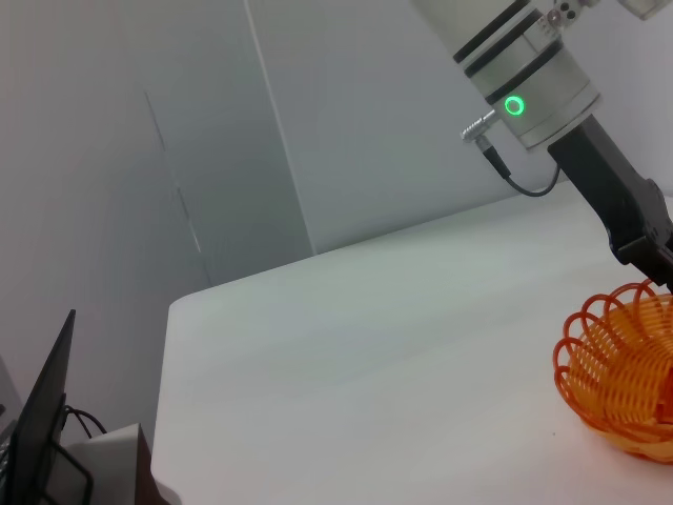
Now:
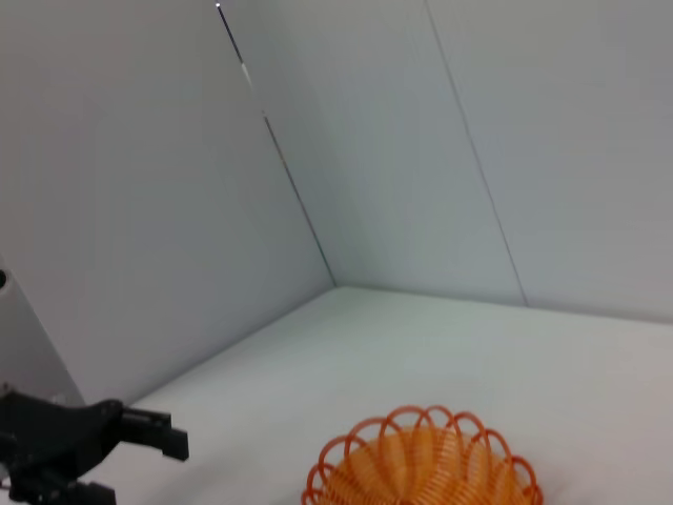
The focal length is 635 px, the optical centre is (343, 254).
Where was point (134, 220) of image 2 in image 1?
[388, 62]
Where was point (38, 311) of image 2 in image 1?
[285, 137]
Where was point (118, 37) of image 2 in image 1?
out of view
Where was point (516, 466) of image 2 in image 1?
out of view
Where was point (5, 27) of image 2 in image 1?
out of view
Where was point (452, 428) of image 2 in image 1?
out of view
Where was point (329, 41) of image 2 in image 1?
out of view
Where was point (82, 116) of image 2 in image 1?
out of view
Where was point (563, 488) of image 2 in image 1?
out of view
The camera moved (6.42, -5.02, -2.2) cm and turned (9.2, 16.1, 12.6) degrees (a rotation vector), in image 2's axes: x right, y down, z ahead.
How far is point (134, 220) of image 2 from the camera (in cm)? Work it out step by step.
Match in image 1: (388, 62)
Lens distortion: small
Corrected for the turn = (388, 62) rotated by (-9.2, -16.1, -12.6) degrees = (178, 180)
Shift in x = 178 - 134 = 44 px
Pixels from centre = 178 - 343 = -165 px
Depth = (focal length * move right - pixels from centre * move ahead) / shift = (635 * 6.42 - (-165) * (-2.2)) / 44 = (4076.7 - 363) / 44 = 3713.7 / 44 = 84.4 cm
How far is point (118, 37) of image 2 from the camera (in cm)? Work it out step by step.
Match in image 1: out of view, so can't triangulate
Depth by eye: about 83.0 cm
